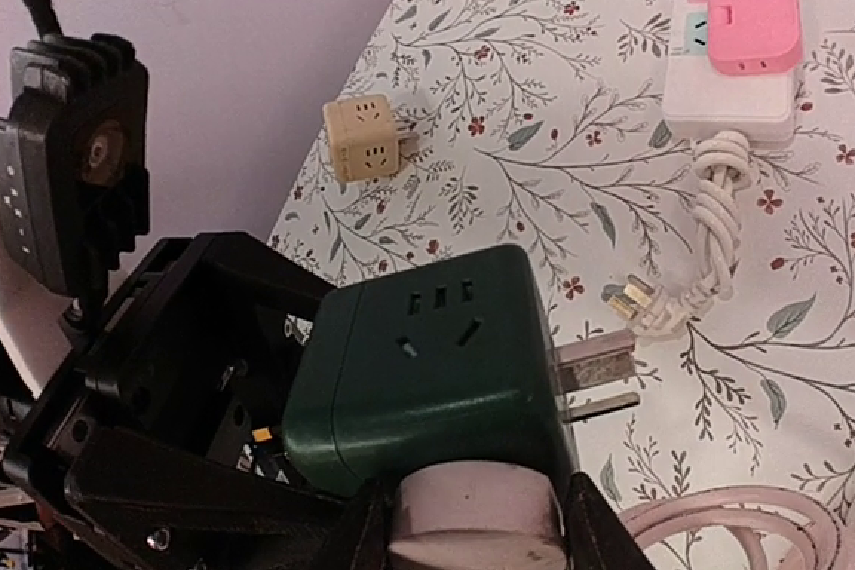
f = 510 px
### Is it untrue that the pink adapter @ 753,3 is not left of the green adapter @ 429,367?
no

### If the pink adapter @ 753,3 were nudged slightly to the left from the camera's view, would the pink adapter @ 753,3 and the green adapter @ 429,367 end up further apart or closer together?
closer together

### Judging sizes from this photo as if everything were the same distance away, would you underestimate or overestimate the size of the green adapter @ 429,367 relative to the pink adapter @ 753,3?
overestimate

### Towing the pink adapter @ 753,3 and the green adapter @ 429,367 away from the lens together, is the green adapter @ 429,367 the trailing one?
yes

